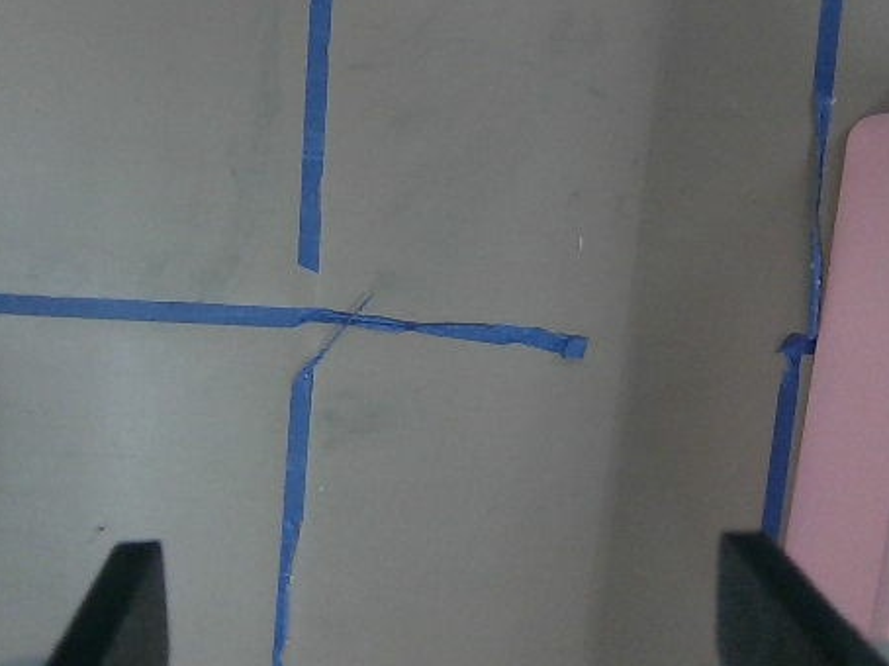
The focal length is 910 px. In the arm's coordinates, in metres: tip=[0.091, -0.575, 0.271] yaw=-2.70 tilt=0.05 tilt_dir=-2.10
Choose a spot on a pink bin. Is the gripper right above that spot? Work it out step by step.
Pink bin: at (888, 529)
Where the gripper would land: (373, 310)
Offset right in the picture ~ 0.204 m
Offset up in the picture ~ -0.084 m
Picture right, in the arm's axes = (cos(yaw), sin(yaw)) = (cos(-2.70), sin(-2.70)) = (-0.904, -0.427)
Picture up, in the arm's axes = (-sin(yaw), cos(yaw)) = (0.427, -0.904)
Move = offset right * picture right + offset up * picture up = 0.204 * (-0.904, -0.427) + (-0.084) * (0.427, -0.904) = (-0.220, -0.011) m
Goal = tip + move = (0.091, -0.575) + (-0.220, -0.011) = (-0.129, -0.586) m
Distance to move = sqrt((-0.220)**2 + (-0.011)**2) = 0.220 m
Lined up (within 0.02 m)? 0.220 >= 0.02, so no
